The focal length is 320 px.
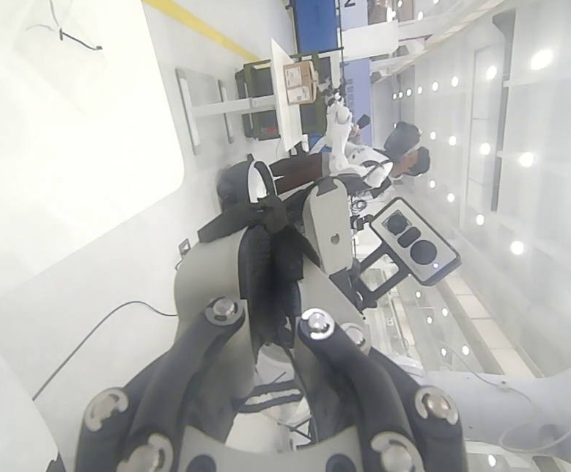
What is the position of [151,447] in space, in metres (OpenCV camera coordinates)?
(-0.026, 0.040, 0.062)

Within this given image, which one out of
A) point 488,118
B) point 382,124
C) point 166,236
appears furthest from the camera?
point 382,124

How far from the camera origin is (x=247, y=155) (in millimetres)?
3119

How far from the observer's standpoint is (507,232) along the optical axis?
5811 millimetres

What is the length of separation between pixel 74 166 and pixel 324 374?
0.358 meters

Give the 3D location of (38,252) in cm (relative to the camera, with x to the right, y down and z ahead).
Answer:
(-22.2, 1.5, 28.9)

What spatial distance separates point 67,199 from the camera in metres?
0.325

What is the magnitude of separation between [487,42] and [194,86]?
623.8cm

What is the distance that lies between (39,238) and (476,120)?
7569mm

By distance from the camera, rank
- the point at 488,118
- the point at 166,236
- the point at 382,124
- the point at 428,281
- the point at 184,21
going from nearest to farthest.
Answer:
the point at 428,281 < the point at 166,236 < the point at 184,21 < the point at 488,118 < the point at 382,124

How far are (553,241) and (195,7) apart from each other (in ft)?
18.445

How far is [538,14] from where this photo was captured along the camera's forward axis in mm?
5045

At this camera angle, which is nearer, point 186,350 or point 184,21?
point 186,350

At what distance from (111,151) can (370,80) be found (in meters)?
7.134

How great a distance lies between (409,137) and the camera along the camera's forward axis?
2.111 metres

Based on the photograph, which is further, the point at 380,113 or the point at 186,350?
the point at 380,113

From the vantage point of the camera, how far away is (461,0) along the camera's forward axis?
599.7 cm

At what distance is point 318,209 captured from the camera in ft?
0.488

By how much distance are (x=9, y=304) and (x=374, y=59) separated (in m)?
7.124

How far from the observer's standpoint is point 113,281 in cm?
131.4

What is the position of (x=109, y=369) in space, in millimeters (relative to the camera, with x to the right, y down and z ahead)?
(-689, 521, 1258)

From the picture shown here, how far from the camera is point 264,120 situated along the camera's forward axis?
2992 millimetres

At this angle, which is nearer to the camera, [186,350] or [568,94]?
[186,350]
